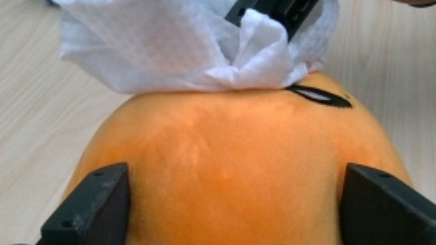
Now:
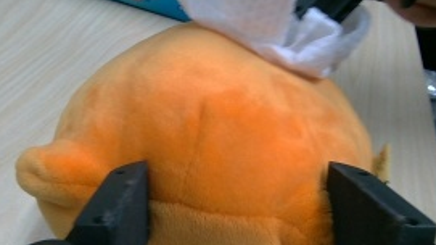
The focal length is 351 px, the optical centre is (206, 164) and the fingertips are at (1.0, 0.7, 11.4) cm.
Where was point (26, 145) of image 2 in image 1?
[19, 176]
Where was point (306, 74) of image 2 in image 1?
[263, 88]
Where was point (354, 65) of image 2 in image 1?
[365, 45]
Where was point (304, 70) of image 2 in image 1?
[255, 85]
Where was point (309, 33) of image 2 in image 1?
[251, 38]
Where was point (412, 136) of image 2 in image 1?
[433, 118]
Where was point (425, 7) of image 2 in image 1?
out of view
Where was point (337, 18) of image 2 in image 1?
[292, 12]
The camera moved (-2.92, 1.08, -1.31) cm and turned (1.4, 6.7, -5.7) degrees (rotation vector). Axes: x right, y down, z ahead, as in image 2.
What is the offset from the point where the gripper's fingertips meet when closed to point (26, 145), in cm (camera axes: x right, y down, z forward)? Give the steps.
Match in image 1: (19, 176)
Lens distortion: small
Corrected for the turn = (19, 176) rotated by (-1.4, -6.7, 5.7) degrees = (-38, 164)
Parallax in x = -38 - 26 = -64 px
Pixels from centre = -38 - 206 = -244 px
Depth = (focal length * move right - pixels from centre * move ahead) / parallax = (351 * (-2.92) - (-244) * (-1.31)) / (-64) = (-1024.92 - 319.64) / (-64) = -1344.56 / (-64) = 21.0 cm
Right of the camera = (x - centre x) * depth / focal length = (26 - 206) * 21.0 / 351 = -10.8 cm
Down from the camera = (y - centre y) * depth / focal length = (145 - 164) * 21.0 / 351 = -1.1 cm
From the fingertips = (right, down, depth) - fingertips = (-10.8, -1.1, 21.0) - (1.0, 0.7, 11.4) = (-11.8, -1.8, 9.6) cm
Between the fingers? no
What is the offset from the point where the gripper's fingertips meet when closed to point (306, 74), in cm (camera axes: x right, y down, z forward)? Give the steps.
Match in image 1: (263, 88)
Lens distortion: small
Corrected for the turn = (263, 88) rotated by (-1.4, -6.7, 5.7) degrees = (228, 102)
Parallax in x = 228 - 306 = -78 px
Pixels from centre = 228 - 206 = 22 px
Depth = (focal length * move right - pixels from centre * move ahead) / parallax = (351 * (-2.92) - 22 * (-1.31)) / (-78) = (-1024.92 - (-28.82)) / (-78) = -996.1 / (-78) = 12.8 cm
Right of the camera = (x - centre x) * depth / focal length = (306 - 206) * 12.8 / 351 = 3.6 cm
Down from the camera = (y - centre y) * depth / focal length = (74 - 164) * 12.8 / 351 = -3.3 cm
From the fingertips = (right, down, depth) - fingertips = (3.6, -3.3, 12.8) - (1.0, 0.7, 11.4) = (2.6, -4.0, 1.4) cm
Between the fingers? no
